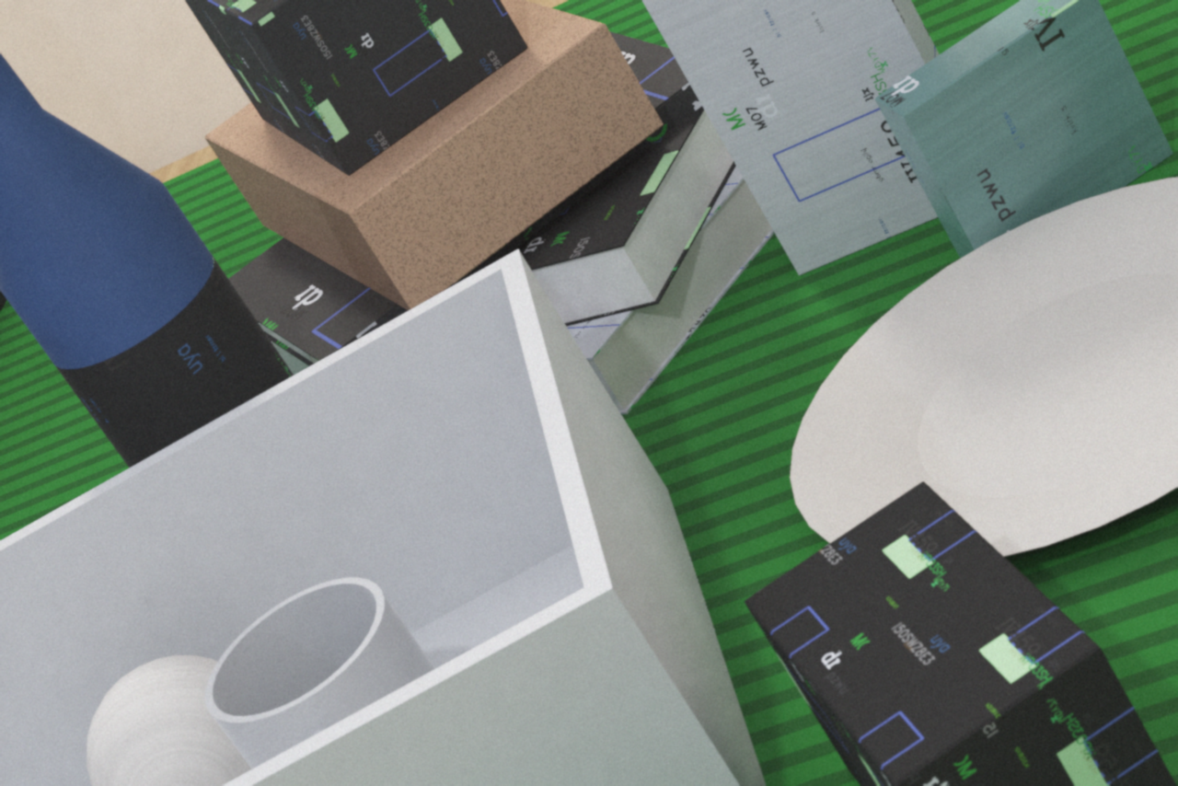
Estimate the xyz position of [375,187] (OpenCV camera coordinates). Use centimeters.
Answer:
(-8.7, -8.4, 118.9)

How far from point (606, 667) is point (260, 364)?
0.33 metres

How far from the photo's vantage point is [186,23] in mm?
3670

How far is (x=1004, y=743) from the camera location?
791 millimetres

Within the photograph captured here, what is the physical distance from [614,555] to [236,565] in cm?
26.7

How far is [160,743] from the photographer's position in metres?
1.05

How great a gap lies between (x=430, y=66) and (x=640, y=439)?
182mm

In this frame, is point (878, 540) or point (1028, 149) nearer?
point (878, 540)

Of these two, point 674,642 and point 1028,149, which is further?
point 1028,149

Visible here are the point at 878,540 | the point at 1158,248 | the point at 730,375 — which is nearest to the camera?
the point at 878,540

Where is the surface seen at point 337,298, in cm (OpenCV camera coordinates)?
(-11.0, -4.1, 126.0)

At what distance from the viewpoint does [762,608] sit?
88.9 centimetres

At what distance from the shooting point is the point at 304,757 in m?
0.86

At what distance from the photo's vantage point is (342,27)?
1.20m

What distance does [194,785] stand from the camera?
41.22 inches

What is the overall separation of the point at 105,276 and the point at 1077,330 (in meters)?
0.37

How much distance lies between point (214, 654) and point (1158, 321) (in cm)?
38.5

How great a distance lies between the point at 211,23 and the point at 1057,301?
1.337 ft

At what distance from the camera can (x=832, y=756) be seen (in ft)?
3.09

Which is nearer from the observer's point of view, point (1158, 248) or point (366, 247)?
point (1158, 248)

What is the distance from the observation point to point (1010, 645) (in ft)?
2.66

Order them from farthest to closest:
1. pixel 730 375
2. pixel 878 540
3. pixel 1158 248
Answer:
pixel 730 375, pixel 1158 248, pixel 878 540

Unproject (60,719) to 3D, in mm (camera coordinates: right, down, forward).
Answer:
(-208, 128, 1138)
